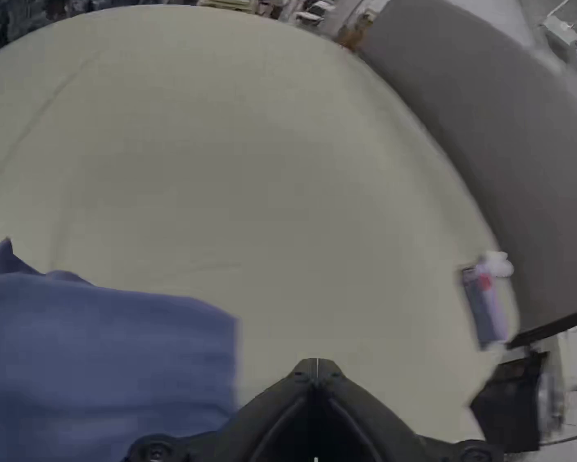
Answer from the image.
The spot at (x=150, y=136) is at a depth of 21.3 centimetres.
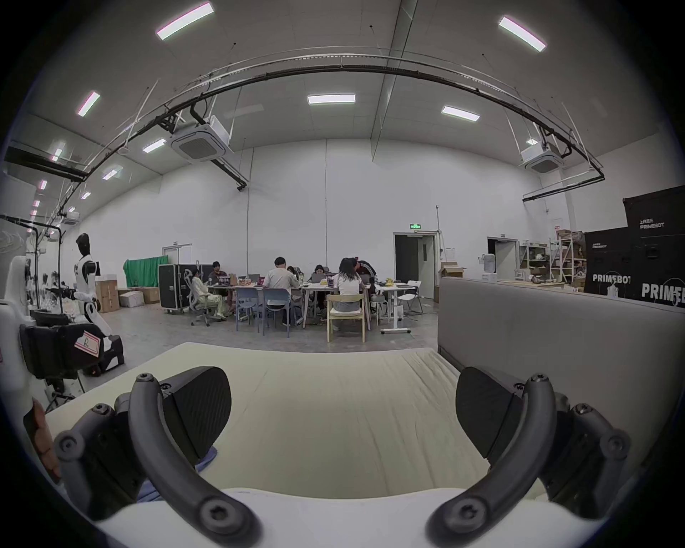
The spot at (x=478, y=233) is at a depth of 604.4 centimetres.
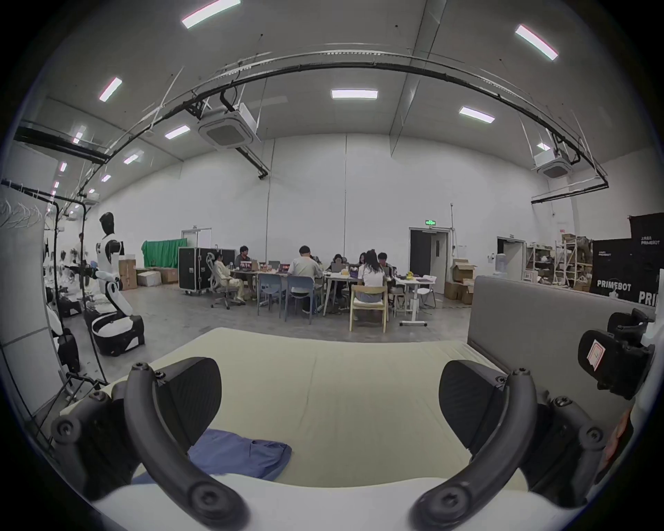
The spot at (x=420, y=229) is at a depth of 574.3 centimetres.
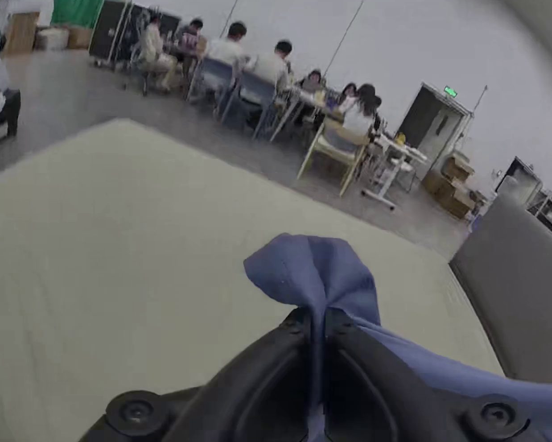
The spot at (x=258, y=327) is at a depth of 57.0 centimetres.
